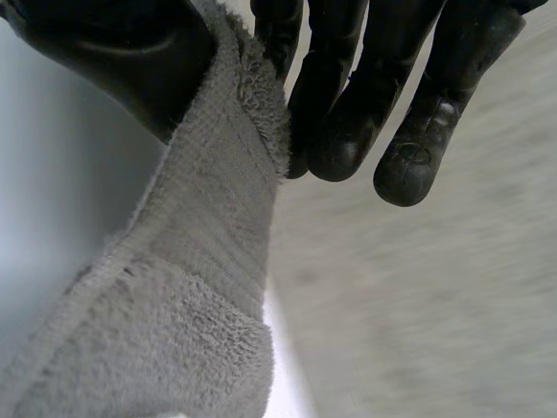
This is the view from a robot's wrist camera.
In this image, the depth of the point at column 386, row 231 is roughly 57.5 cm.
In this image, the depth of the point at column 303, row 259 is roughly 62.2 cm.
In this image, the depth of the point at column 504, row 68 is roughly 53.4 cm.
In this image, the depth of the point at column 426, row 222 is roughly 55.3 cm.
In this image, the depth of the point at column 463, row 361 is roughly 51.4 cm.
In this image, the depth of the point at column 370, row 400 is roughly 55.6 cm.
